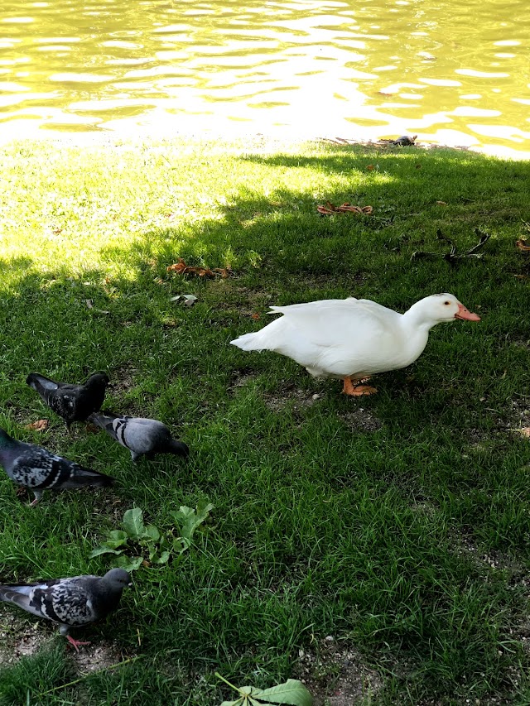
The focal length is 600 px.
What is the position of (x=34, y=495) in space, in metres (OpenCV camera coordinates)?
(-1.22, 0.75, 3.19)

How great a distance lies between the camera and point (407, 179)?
7.46 m

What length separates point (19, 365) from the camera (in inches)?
163

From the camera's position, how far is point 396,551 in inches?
108

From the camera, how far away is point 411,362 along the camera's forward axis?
147 inches

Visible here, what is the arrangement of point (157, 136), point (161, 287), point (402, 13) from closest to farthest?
point (161, 287), point (157, 136), point (402, 13)

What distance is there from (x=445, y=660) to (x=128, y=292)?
369cm

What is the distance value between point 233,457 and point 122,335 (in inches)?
62.7

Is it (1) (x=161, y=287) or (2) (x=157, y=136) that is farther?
(2) (x=157, y=136)

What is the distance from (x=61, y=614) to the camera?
7.87 feet

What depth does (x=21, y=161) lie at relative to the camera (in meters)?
8.42

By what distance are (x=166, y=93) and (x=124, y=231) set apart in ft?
27.8

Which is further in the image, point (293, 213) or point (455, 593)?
point (293, 213)

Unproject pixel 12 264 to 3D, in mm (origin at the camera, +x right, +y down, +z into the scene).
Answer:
(-2298, -805, 5477)

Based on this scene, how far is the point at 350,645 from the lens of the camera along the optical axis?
2441 millimetres

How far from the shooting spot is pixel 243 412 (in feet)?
12.0

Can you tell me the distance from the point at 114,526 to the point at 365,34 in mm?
18777

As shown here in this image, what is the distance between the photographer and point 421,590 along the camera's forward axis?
2.62 m

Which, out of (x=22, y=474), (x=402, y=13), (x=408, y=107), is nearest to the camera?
(x=22, y=474)

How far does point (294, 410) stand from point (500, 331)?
1709mm

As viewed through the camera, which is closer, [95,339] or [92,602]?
[92,602]

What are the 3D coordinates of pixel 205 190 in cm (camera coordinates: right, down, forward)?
(-71, -193, 719)

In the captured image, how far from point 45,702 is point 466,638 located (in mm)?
1629
